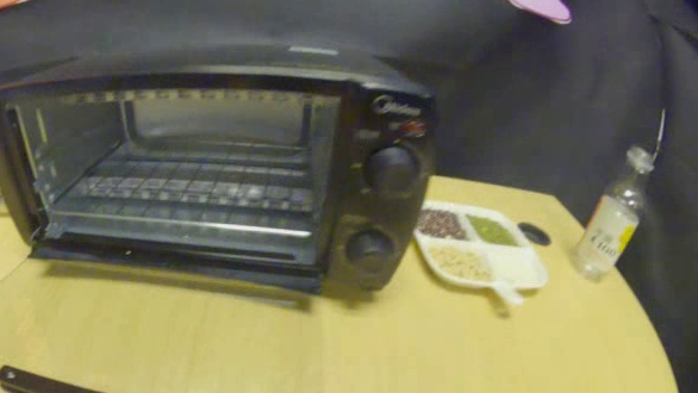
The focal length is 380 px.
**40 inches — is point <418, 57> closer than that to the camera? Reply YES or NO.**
YES.

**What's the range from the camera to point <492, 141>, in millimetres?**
737 millimetres, roughly.

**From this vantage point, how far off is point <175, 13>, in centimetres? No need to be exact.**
Somewhere near 53 centimetres.

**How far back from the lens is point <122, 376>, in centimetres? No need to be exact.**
Maybe 20 centimetres.

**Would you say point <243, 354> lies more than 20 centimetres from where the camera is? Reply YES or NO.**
YES.

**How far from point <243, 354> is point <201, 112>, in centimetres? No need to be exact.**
37 centimetres or so.

